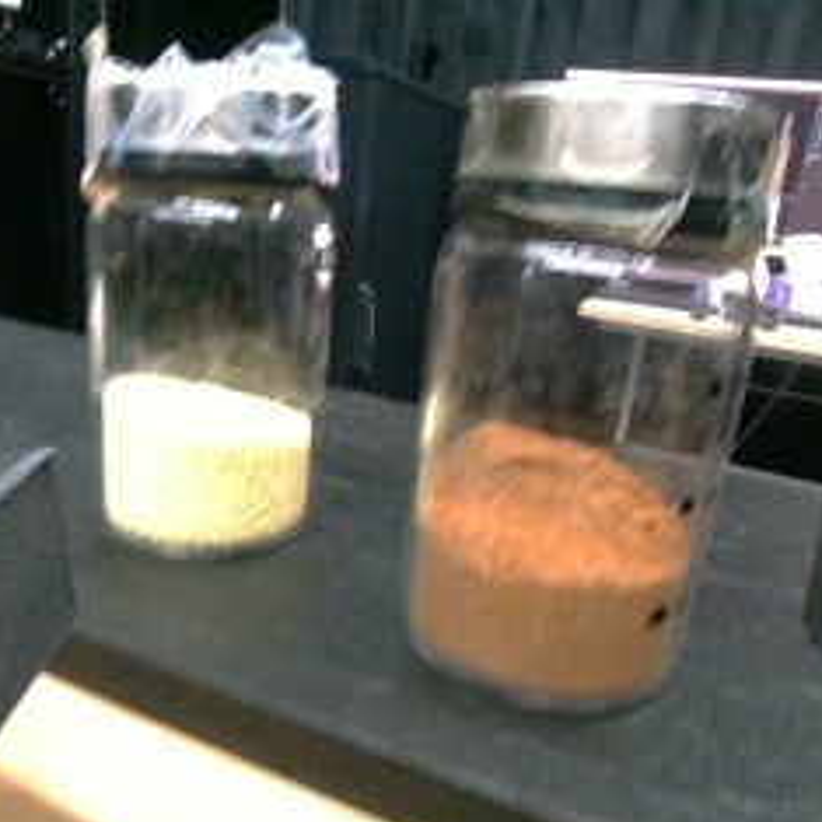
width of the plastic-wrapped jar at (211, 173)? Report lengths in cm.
5.5 cm
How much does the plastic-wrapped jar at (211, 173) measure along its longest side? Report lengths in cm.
10.7 cm
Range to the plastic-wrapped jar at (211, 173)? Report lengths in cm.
15.7 cm
